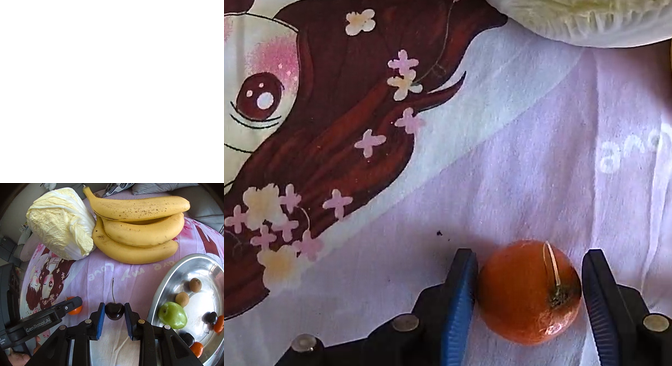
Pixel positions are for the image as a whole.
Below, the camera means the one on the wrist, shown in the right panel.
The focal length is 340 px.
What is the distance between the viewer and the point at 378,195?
12.2cm

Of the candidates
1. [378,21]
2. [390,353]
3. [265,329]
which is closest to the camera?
[390,353]

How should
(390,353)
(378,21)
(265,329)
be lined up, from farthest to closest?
1. (378,21)
2. (265,329)
3. (390,353)

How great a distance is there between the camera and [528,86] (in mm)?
138

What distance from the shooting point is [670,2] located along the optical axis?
74 millimetres

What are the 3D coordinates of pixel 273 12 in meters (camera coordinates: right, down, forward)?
(-0.079, -0.069, 0.120)

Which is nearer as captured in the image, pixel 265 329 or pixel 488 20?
pixel 265 329

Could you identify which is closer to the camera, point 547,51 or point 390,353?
point 390,353

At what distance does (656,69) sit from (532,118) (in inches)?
3.30

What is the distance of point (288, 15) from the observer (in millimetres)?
121

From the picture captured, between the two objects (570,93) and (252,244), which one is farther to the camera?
(570,93)

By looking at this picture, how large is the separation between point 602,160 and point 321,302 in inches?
5.11

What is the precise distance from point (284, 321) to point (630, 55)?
0.652ft

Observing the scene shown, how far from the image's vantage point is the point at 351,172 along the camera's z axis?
0.12 m

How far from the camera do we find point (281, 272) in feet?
0.37

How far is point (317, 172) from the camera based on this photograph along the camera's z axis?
0.12 metres

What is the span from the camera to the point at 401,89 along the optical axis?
0.13 m

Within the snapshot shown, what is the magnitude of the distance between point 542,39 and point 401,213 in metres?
0.10

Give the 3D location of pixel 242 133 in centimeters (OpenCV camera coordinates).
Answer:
(-8.2, -1.7, 11.5)

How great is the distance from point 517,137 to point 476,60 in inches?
1.44

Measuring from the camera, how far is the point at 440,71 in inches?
5.21

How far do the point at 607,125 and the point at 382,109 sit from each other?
98mm

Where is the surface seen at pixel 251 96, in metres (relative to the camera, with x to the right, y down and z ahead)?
(-0.080, -0.032, 0.116)
